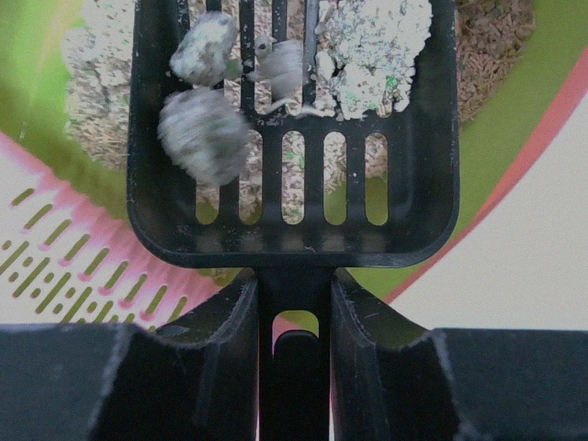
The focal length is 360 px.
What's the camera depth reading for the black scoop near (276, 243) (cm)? I'd say 11.7 cm.
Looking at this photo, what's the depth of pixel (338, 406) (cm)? Maybe 8.9 cm.
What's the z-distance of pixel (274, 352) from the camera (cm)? Approximately 11.1 cm.
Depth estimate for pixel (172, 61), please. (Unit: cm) Pixel (172, 61) sits about 12.0 cm away.
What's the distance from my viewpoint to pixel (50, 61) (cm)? About 22.0 cm.
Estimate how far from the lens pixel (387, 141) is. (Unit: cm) Approximately 12.9 cm.
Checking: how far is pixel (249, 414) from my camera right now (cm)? Its depth is about 9.3 cm.
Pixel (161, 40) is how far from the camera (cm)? Around 12.0 cm.
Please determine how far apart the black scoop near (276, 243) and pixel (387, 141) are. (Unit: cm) 5.4 cm
